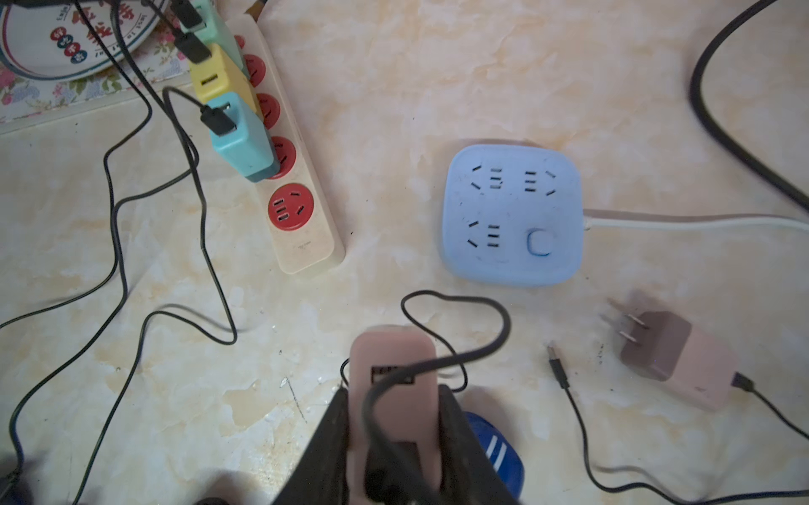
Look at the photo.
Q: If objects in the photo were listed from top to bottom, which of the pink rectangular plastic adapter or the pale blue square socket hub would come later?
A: the pink rectangular plastic adapter
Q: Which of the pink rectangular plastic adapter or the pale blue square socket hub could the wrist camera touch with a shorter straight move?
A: the pink rectangular plastic adapter
